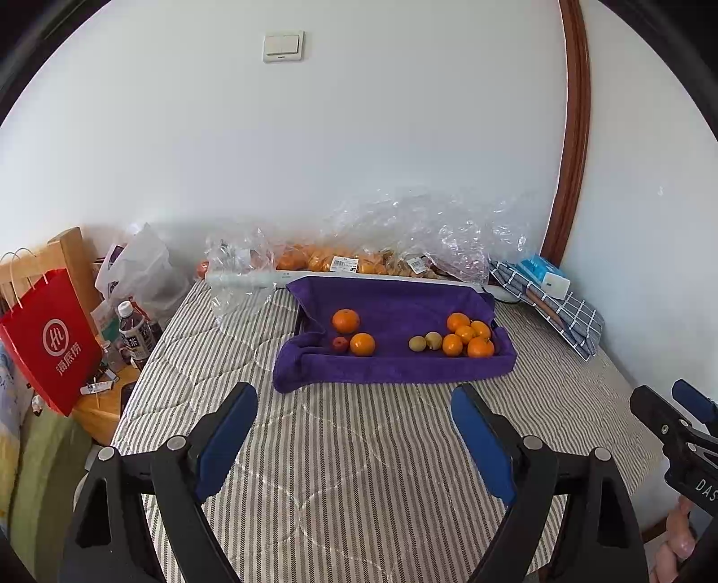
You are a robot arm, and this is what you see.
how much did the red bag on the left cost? Can't tell from the photo.
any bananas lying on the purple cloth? No, there are no bananas on the purple cloth.
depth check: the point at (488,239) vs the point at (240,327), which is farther Probably the point at (488,239).
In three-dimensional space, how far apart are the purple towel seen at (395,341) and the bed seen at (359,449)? About 187 mm apart.
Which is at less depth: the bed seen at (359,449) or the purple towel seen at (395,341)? Closer: the bed
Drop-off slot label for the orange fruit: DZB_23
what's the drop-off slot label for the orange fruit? DZB_23
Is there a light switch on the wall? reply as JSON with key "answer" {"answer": "yes"}
